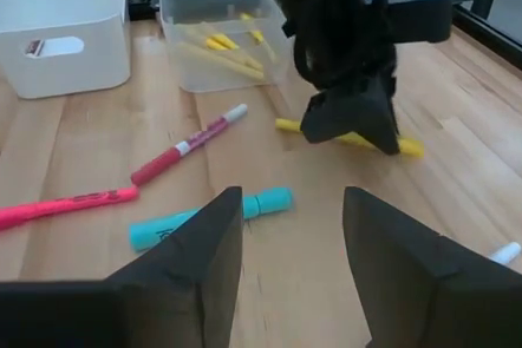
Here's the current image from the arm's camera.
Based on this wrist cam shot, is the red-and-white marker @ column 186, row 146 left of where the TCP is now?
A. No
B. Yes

B

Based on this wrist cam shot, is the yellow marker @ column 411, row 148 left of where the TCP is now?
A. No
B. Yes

A

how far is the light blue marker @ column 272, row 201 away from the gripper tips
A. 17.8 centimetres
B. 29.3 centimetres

A

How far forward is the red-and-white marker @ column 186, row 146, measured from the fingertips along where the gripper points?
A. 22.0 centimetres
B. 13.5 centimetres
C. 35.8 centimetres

A

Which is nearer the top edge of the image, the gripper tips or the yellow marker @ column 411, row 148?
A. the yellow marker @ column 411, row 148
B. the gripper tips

A

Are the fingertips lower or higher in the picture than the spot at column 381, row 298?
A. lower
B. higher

B

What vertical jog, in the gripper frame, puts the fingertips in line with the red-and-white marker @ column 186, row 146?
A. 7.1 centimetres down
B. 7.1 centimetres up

A

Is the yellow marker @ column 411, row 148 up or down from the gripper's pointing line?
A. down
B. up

A

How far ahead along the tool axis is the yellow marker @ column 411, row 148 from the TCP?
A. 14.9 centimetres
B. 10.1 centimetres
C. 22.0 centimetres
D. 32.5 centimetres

C

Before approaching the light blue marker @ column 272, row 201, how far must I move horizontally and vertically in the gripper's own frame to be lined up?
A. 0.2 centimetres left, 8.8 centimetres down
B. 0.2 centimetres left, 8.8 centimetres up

A

